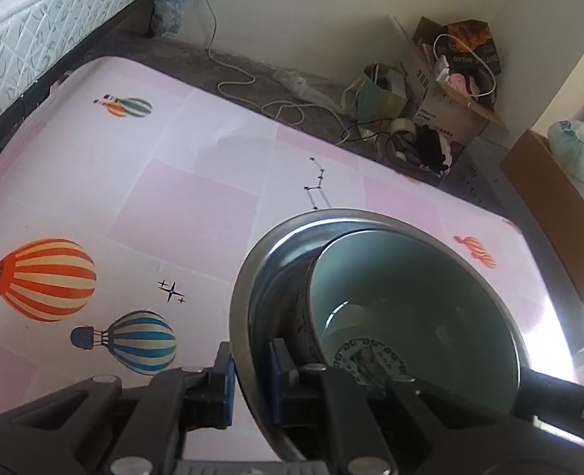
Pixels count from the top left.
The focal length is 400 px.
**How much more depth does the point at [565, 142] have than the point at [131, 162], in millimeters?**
448

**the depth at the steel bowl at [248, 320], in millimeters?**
141

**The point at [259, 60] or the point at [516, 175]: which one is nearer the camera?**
point at [516, 175]

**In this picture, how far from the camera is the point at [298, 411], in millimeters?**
98

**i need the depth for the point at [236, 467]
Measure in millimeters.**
58

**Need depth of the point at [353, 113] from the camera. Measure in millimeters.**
1502

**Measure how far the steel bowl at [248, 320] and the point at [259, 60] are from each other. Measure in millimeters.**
1663

